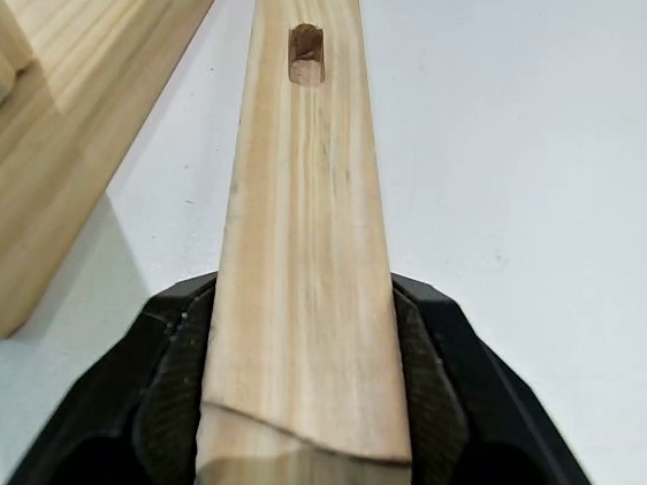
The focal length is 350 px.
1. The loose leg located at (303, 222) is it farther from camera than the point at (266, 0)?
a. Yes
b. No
b
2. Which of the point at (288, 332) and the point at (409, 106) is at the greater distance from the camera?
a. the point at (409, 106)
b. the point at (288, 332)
a
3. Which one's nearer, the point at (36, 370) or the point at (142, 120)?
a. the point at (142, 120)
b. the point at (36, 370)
b
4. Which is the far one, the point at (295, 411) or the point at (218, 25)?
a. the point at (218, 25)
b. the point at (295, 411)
a
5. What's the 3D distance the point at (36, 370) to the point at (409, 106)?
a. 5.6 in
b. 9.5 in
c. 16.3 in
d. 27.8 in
a
